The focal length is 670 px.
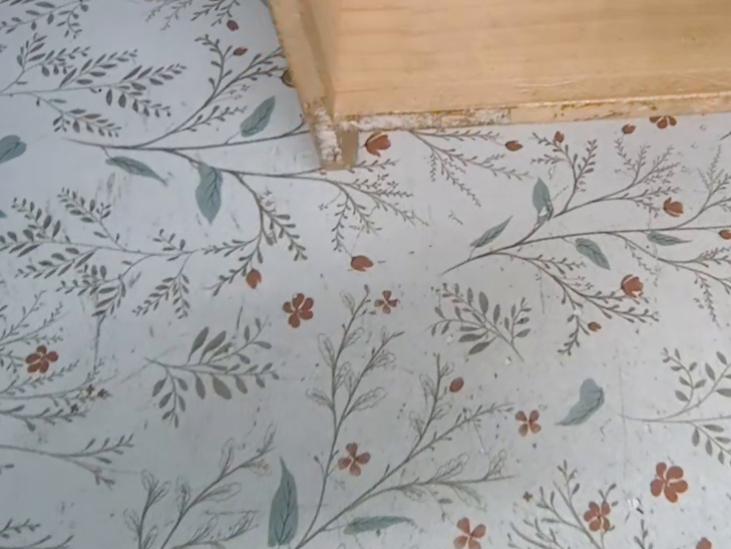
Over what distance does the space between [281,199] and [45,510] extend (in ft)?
0.582

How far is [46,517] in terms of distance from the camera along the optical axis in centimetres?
33.9

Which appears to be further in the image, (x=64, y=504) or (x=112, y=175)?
(x=112, y=175)

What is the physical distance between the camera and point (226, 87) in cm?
43.7

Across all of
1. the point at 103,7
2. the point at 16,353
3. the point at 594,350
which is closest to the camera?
the point at 594,350

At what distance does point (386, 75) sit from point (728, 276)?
20.3 cm

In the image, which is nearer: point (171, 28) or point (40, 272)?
point (40, 272)

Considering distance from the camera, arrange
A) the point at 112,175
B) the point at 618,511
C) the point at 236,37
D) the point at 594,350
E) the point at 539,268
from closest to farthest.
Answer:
the point at 618,511, the point at 594,350, the point at 539,268, the point at 112,175, the point at 236,37

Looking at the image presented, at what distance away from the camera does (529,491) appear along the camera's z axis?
304 millimetres

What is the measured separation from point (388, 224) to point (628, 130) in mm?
151

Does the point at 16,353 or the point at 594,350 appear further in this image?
the point at 16,353

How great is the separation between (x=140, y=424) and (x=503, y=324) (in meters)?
0.181

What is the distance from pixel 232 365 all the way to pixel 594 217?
20.3cm

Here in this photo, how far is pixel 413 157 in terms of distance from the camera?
39.3cm

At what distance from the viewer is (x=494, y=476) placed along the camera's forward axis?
310 mm

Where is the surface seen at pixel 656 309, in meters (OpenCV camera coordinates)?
(0.151, 0.017, 0.330)

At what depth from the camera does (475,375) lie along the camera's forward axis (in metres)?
0.331

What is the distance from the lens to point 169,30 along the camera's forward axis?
46.5 centimetres

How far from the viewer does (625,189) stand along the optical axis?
36.3cm

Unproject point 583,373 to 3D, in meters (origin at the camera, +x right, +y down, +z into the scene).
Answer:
(0.109, 0.046, 0.323)

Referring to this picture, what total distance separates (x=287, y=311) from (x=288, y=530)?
10.0 cm

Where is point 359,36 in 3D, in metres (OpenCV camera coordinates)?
(0.000, -0.115, 0.349)

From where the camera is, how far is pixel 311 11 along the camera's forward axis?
0.287m
